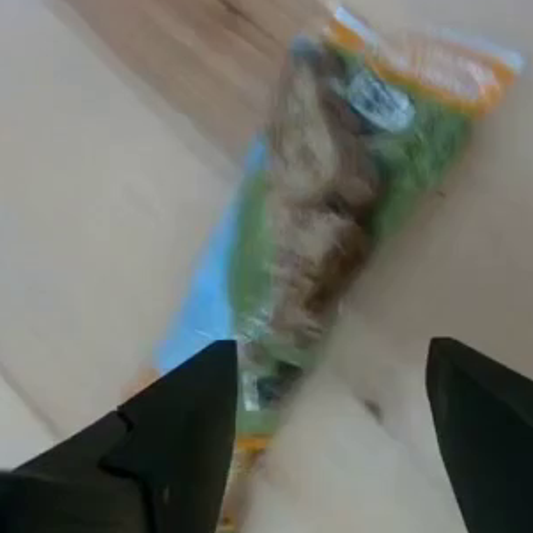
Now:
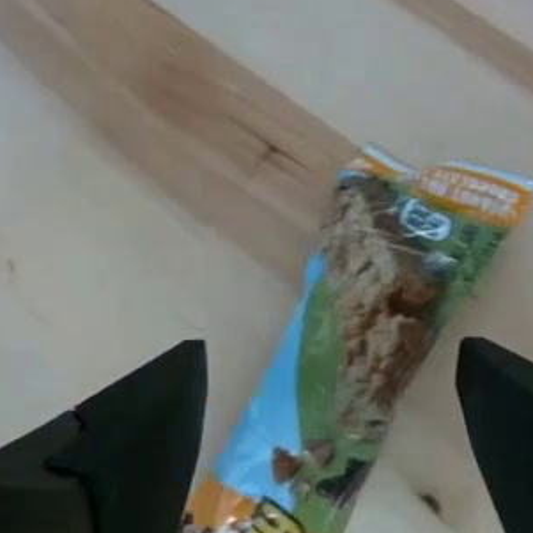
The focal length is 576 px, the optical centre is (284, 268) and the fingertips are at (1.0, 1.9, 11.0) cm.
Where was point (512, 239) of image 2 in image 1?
[485, 125]
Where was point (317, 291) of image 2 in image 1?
[255, 178]
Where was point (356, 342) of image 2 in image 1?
[289, 241]
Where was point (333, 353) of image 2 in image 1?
[266, 249]
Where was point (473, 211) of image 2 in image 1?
[437, 94]
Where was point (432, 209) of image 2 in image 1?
[391, 90]
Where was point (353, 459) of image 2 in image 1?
[283, 362]
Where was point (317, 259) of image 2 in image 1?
[260, 142]
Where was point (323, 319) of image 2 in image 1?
[258, 209]
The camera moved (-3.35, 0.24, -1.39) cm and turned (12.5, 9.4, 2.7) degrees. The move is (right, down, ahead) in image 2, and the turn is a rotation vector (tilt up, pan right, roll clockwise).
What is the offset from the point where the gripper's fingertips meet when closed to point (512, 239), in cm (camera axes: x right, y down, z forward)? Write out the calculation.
In image 1: (485, 125)
Lens distortion: small
Without the rotation = (485, 125) rotated by (-12.5, -9.4, -2.7) degrees = (376, 250)
Parallax in x = 376 − 512 = -136 px
Pixels from centre = 376 − 284 = 92 px
Depth = (focal length × move right − pixels from centre × move ahead) ÷ parallax = (576 × (-3.35) − 92 × (-1.39)) ÷ (-136) = (-1929.6 − (-127.88)) ÷ (-136) = -1801.72 ÷ (-136) = 13.2 cm
Right of the camera = (x − centre x) × depth ÷ focal length = (512 − 284) × 13.2 ÷ 576 = 5.2 cm
Down from the camera = (y − centre y) × depth ÷ focal length = (239 − 268) × 13.2 ÷ 576 = -0.7 cm
From the fingertips = (right, down, depth) − fingertips = (5.2, -0.7, 13.2) − (1.0, 1.9, 11.0) = (4.2, -2.6, 2.2) cm
If I closed now, would that point be between the fingertips? no
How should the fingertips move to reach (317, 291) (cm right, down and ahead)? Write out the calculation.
In image 1: (255, 178)
Lens distortion: small
Without the rotation = (255, 178) rotated by (-12.5, -9.4, -2.7) degrees = (158, 308)
Parallax in x = 158 − 317 = -159 px
Pixels from centre = 158 − 284 = -126 px
Depth = (focal length × move right − pixels from centre × move ahead) ÷ parallax = (576 × (-3.35) − (-126) × (-1.39)) ÷ (-159) = (-1929.6 − 175.14) ÷ (-159) = -2104.74 ÷ (-159) = 13.2 cm
Right of the camera = (x − centre x) × depth ÷ focal length = (317 − 284) × 13.2 ÷ 576 = 0.8 cm
Down from the camera = (y − centre y) × depth ÷ focal length = (291 − 268) × 13.2 ÷ 576 = 0.5 cm
From the fingertips = (right, down, depth) − fingertips = (0.8, 0.5, 13.2) − (1.0, 1.9, 11.0) = (-0.2, -1.4, 2.2) cm
If I closed now, would that point be between the fingertips? no
